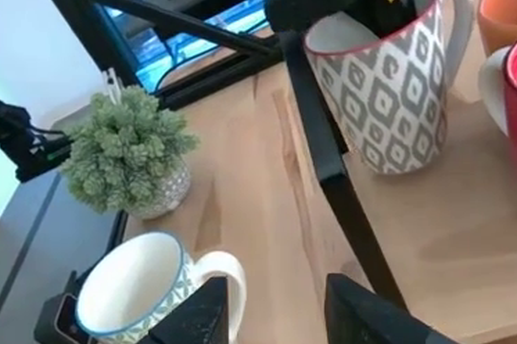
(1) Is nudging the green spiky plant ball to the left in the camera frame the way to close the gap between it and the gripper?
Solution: no
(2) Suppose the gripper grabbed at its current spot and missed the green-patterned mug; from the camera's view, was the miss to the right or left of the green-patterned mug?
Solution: right
